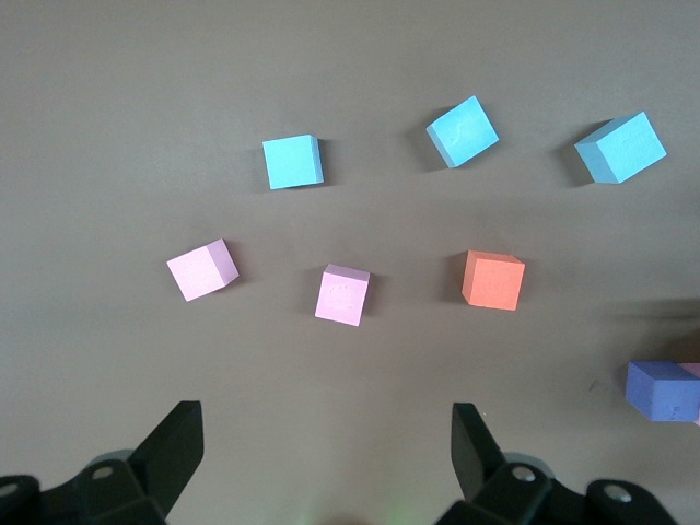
**Taking 280 mm as the threshold, is the purple block at (662, 391) beyond it from the camera? Return a boolean.**
true

**Find the depth of the orange block at (494, 280).**
The orange block at (494, 280) sits about 535 mm away.

**Work out how far the spot at (529, 401) is from the camera's viewpoint.**
The depth is 635 mm.

**At what distance from the camera does the spot at (301, 72) appear?**
556 mm from the camera.

